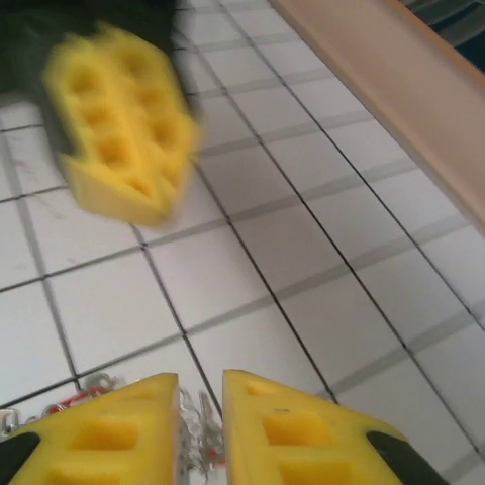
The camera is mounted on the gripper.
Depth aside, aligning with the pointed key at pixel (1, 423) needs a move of 14.9 cm to the left and 18.3 cm down.
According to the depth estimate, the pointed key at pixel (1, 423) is 30.2 cm from the camera.
